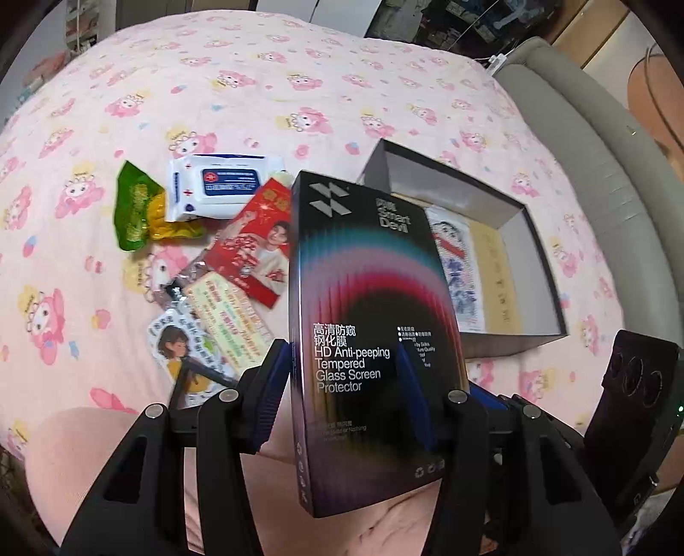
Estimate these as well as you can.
Say which is nearer to the lens: the bed at pixel 299,77 or the red packet at pixel 257,243. the red packet
From this vantage point, how far off is the wipes pack at pixel 221,183? No need to be exact. Write numbers in words. thirty centimetres
What is the depth value of the screen protector box at pixel 367,278? No need to be exact. Write numbers in words. thirteen centimetres
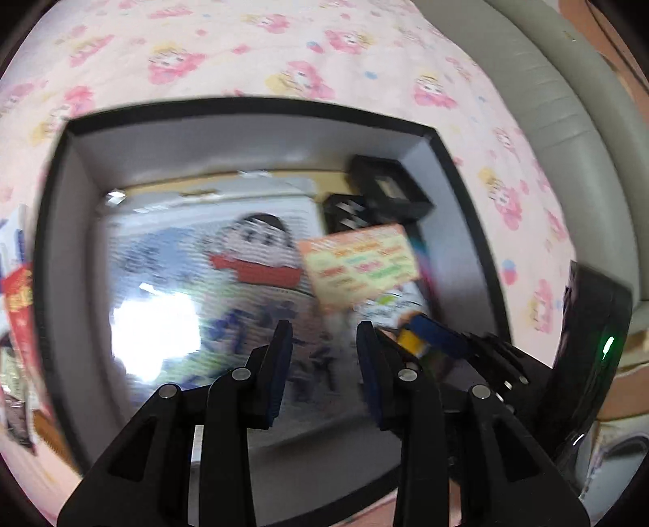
Say which is nearer to the lens: the point at 166,114 or the point at 374,174. the point at 166,114
From this vantage point, how far off is the point at 438,87? No need to be exact. Write numbers in words. thirty-six centimetres
What is the depth value of the point at 453,283? No need to be exact. Write numbers in words. twenty-two centimetres
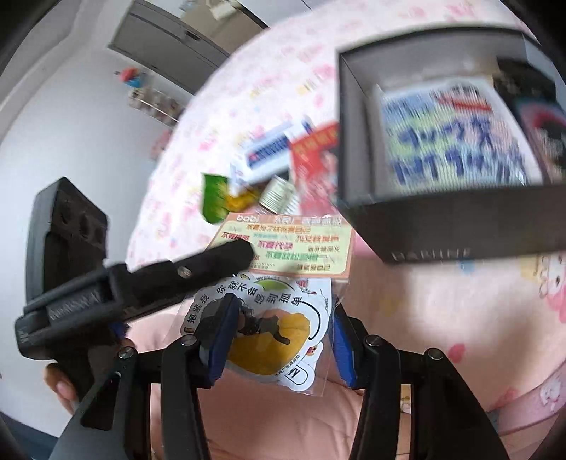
Say which is nearer to the lens: the point at 275,317 or the point at 419,323. the point at 275,317
From this vantage point, how far off is the point at 181,191? No need to be exact. Write numbers in words. seventy centimetres
What is the depth value of the point at 164,258? No need to be exact. Write numbers in words. sixty-three centimetres
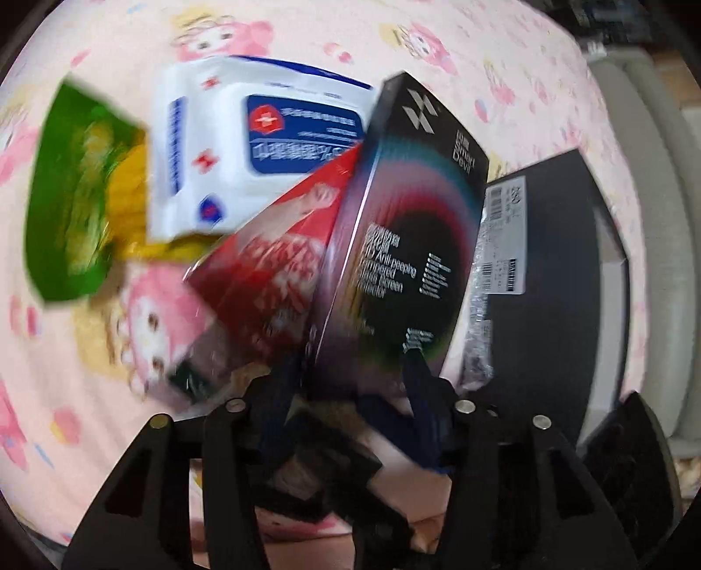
Say which is nearer to the lens: the screen-protector box at pixel 408,246 or the point at 439,489. the screen-protector box at pixel 408,246
From this vantage point, how far off is the point at 219,209? No need to be exact. Write numbers in words. ten centimetres
What is the depth value of the point at 359,349? No need to be exact. Write numbers in words. thirteen centimetres
